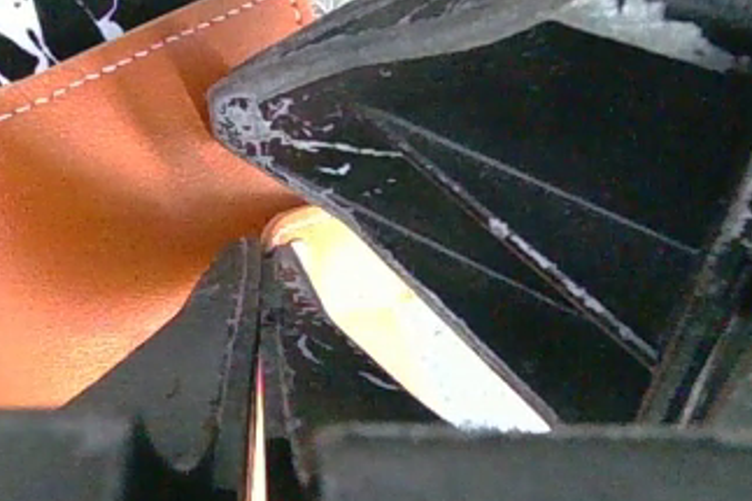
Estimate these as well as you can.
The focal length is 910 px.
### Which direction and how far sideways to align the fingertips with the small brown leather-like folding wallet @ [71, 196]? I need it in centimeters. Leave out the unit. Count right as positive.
-2.8

